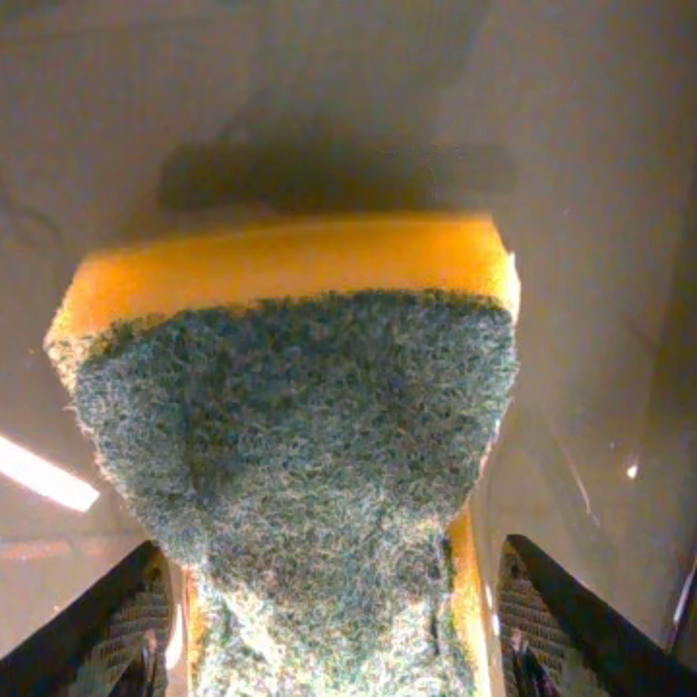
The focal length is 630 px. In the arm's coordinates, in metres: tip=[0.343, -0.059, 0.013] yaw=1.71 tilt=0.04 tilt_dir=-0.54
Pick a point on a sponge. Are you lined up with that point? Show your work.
Sponge: at (283, 357)
Where the gripper would land: (332, 572)
Offset right in the picture ≈ -0.005 m
Offset up in the picture ≈ 0.041 m
Picture right, in the arm's axes = (cos(yaw), sin(yaw)) = (cos(1.71), sin(1.71)) = (-0.139, 0.990)
Picture up, in the arm's axes = (-sin(yaw), cos(yaw)) = (-0.990, -0.139)
Move = offset right × picture right + offset up × picture up = -0.005 × (-0.139, 0.990) + 0.041 × (-0.990, -0.139) = (-0.040, -0.011) m
Goal = tip + move = (0.343, -0.059) + (-0.040, -0.011) = (0.303, -0.070) m
Length of the move = √((-0.040)² + (-0.011)²) = 0.041 m
Lined up (within 0.02 m)? 0.041 ≥ 0.02, so no
